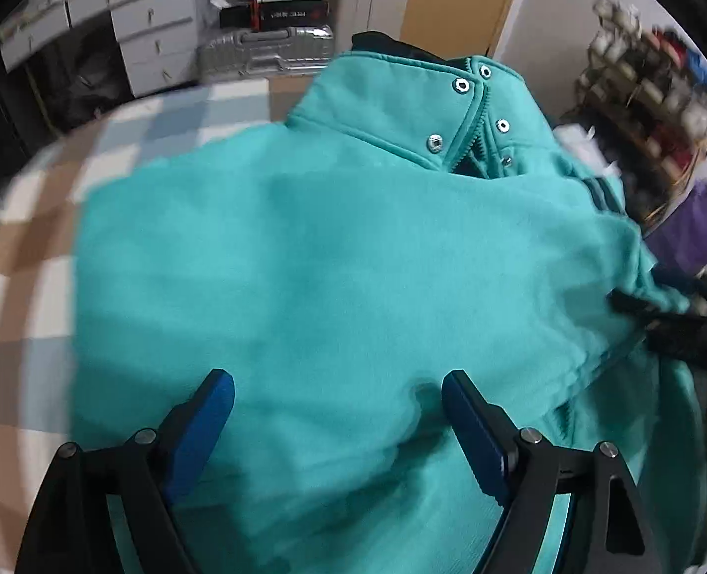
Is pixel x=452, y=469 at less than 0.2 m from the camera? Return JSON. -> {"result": true}
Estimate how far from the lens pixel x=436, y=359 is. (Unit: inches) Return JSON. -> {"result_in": 4.9}
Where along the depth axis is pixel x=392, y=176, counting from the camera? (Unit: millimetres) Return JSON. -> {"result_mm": 163}
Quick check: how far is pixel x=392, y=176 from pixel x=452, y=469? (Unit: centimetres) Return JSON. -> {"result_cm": 15.0}
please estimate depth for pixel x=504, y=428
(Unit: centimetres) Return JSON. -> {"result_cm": 7.5}
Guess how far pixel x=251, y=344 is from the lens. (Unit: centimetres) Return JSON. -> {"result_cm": 11.3}
